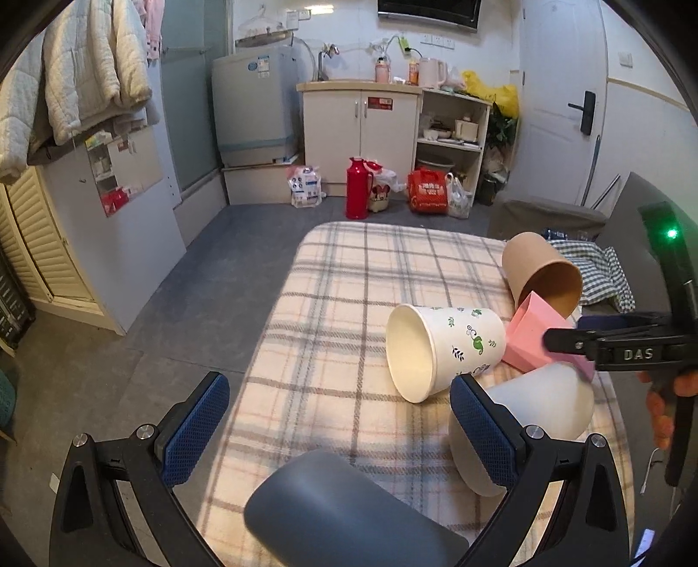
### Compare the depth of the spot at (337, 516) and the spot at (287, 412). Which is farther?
the spot at (287, 412)

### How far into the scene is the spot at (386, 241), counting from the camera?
362 millimetres

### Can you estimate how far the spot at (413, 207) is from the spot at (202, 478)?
1676 millimetres

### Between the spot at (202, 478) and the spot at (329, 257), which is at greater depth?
the spot at (202, 478)

